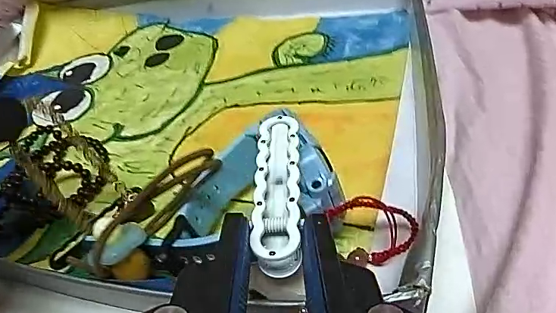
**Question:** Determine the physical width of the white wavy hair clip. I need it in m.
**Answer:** 0.013m

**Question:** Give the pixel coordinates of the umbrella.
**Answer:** not visible

